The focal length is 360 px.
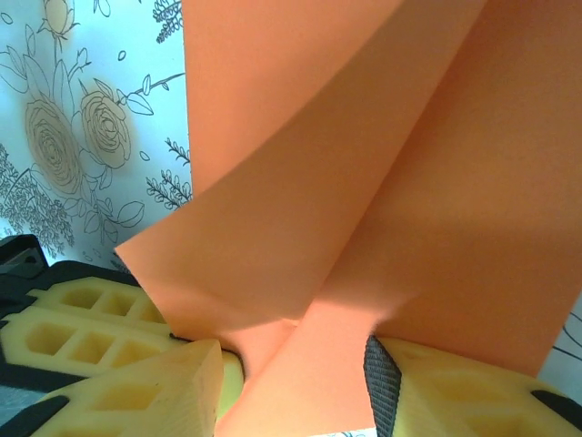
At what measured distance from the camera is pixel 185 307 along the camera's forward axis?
0.093 meters

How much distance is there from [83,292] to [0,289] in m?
0.021

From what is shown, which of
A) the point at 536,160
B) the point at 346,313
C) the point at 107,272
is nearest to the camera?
the point at 536,160

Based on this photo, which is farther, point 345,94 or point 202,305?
point 202,305

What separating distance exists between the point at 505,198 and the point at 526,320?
1.00 inches

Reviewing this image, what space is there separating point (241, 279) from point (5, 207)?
0.182 metres

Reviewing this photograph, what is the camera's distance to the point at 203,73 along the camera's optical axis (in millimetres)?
81

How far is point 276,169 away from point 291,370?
0.200 feet

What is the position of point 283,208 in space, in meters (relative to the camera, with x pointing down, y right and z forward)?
(-0.002, -0.002, 0.075)

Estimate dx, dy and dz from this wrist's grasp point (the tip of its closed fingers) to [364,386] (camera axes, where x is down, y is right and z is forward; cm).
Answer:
(1.0, 1.8, 0.2)

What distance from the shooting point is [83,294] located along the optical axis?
0.114 metres

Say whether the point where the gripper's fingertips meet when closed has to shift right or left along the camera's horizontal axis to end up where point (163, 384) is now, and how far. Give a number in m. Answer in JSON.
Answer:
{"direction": "left", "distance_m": 0.026}

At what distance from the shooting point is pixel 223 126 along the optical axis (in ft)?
0.277

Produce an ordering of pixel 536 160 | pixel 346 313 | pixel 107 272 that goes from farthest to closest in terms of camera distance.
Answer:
pixel 107 272 > pixel 346 313 > pixel 536 160

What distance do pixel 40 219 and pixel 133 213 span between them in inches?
3.21

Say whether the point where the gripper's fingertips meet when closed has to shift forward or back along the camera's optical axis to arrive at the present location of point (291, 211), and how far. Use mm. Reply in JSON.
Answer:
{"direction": "back", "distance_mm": 18}

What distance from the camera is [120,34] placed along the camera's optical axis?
0.332ft

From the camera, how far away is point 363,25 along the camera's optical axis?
0.061 meters

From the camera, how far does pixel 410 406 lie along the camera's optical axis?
64 mm

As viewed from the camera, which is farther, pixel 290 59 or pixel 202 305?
pixel 202 305

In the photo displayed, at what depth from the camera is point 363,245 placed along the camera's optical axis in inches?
3.06

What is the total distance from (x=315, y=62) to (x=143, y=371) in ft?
0.229

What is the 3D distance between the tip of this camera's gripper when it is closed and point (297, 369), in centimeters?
1.0

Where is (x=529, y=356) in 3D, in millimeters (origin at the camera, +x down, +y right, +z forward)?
(28, 48, 71)

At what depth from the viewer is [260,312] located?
91 mm

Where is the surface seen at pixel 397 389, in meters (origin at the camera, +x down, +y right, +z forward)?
(0.035, 0.021, 0.071)

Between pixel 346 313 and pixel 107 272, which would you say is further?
pixel 107 272
